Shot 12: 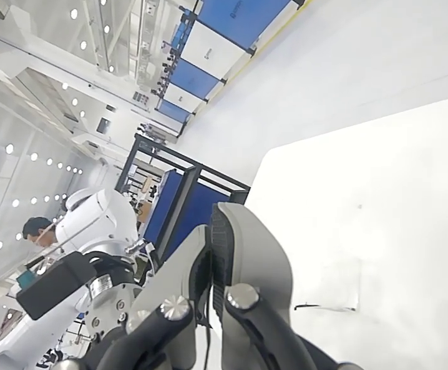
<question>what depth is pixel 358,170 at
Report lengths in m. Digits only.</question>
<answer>0.59</answer>
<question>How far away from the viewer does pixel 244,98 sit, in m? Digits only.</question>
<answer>4.41</answer>
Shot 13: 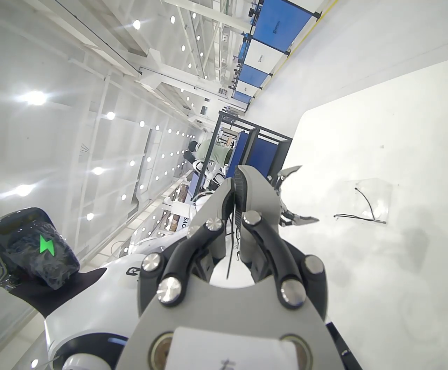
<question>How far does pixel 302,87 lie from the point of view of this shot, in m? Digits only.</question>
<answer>2.80</answer>
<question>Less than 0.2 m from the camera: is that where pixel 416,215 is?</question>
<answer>nope</answer>
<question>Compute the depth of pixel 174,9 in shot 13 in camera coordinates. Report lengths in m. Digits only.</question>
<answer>3.93</answer>
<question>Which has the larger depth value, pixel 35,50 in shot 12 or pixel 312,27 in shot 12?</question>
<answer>pixel 35,50 in shot 12</answer>
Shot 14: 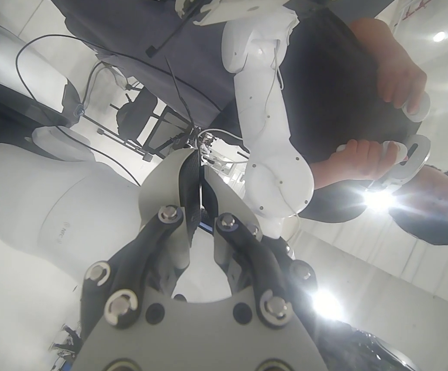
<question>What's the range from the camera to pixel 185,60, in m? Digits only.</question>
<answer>0.46</answer>
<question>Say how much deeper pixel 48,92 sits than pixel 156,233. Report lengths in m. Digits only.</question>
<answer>0.56</answer>
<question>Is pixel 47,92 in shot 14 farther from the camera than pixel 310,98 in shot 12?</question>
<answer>nope</answer>
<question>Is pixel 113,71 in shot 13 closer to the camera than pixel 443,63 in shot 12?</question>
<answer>nope</answer>
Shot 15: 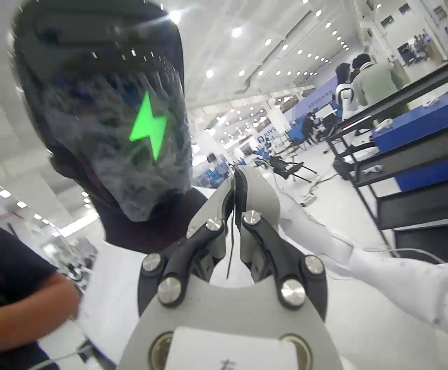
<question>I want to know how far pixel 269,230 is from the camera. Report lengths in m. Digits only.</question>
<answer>0.08</answer>
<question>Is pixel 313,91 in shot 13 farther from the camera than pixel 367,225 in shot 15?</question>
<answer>yep</answer>
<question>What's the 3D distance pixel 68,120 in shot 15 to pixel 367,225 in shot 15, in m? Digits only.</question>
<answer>2.25</answer>
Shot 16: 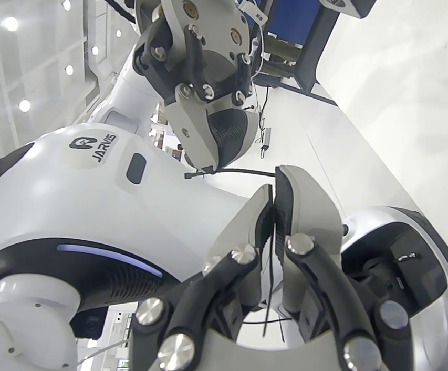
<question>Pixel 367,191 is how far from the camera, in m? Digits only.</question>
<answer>1.21</answer>
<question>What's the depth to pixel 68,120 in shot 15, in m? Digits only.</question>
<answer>0.12</answer>
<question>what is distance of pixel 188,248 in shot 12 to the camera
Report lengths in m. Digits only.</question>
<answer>0.11</answer>
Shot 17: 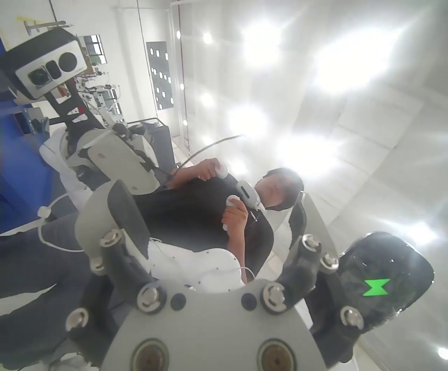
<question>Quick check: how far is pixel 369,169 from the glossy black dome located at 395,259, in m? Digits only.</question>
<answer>4.86</answer>
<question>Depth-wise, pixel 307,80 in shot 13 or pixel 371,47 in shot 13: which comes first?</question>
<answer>pixel 371,47 in shot 13</answer>
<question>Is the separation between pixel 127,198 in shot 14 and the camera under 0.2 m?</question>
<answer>nope</answer>
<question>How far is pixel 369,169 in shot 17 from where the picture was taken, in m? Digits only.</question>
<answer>3.84</answer>
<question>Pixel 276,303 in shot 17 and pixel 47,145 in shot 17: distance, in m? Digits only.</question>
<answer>0.34</answer>
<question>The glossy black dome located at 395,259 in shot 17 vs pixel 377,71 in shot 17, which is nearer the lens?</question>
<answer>glossy black dome located at 395,259 in shot 17</answer>
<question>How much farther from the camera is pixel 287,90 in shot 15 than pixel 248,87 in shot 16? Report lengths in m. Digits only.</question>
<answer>5.59</answer>
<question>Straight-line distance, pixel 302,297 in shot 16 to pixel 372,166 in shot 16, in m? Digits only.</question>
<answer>1.36</answer>
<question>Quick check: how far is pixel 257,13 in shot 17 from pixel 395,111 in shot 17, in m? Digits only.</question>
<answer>3.67</answer>
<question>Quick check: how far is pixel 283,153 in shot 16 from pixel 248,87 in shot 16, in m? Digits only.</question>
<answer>2.27</answer>
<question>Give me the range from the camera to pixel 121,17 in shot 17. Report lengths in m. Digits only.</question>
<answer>4.60</answer>
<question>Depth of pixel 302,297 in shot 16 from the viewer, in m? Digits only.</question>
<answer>0.08</answer>
